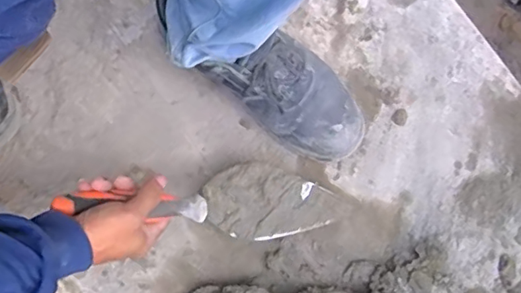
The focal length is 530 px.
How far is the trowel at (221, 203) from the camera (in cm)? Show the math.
Edge pixels: (51, 205), (349, 205)
Physical span: about 31.6 cm
Apparent span = 349 - 51 = 298 px
Distance = focal length * physical span / apparent span = 530 * 31.6 / 298 = 56.2 cm
